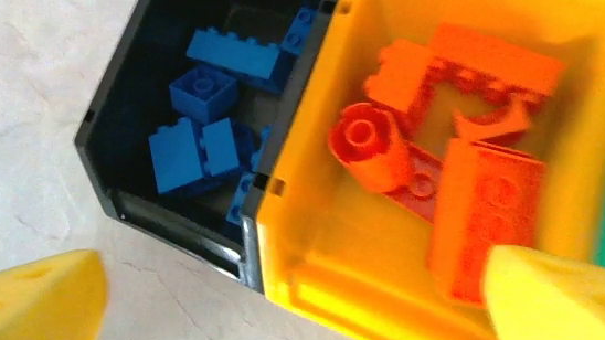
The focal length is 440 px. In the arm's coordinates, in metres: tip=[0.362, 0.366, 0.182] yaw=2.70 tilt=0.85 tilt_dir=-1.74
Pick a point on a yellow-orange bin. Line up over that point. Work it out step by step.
Yellow-orange bin: at (309, 205)
Spot straight below the gripper: (382, 266)
Offset right in the picture: about -0.028 m
Offset up in the picture: about 0.030 m
Picture right, in the arm's axes = (cos(yaw), sin(yaw)) = (cos(2.70), sin(2.70)) = (-0.904, 0.427)
Picture up, in the arm's axes = (-sin(yaw), cos(yaw)) = (-0.427, -0.904)
Move = offset right * picture right + offset up * picture up = -0.028 * (-0.904, 0.427) + 0.030 * (-0.427, -0.904) = (0.013, -0.039) m
Goal = tip + move = (0.362, 0.366) + (0.013, -0.039) = (0.375, 0.327) m
Length of the move = sqrt(0.013^2 + (-0.039)^2) = 0.041 m
Lined up to begin with (within 0.02 m)? 0.041 >= 0.02, so no
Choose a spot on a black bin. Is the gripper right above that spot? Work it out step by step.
Black bin: at (116, 134)
Spot straight below the gripper: (382, 266)
Offset right in the picture: about -0.141 m
Offset up in the picture: about 0.075 m
Picture right, in the arm's axes = (cos(yaw), sin(yaw)) = (cos(2.70), sin(2.70)) = (-0.904, 0.427)
Picture up, in the arm's axes = (-sin(yaw), cos(yaw)) = (-0.427, -0.904)
Move = offset right * picture right + offset up * picture up = -0.141 * (-0.904, 0.427) + 0.075 * (-0.427, -0.904) = (0.095, -0.128) m
Goal = tip + move = (0.362, 0.366) + (0.095, -0.128) = (0.457, 0.238) m
Length of the move = sqrt(0.095^2 + (-0.128)^2) = 0.159 m
Lined up (within 0.02 m)? 0.159 >= 0.02, so no
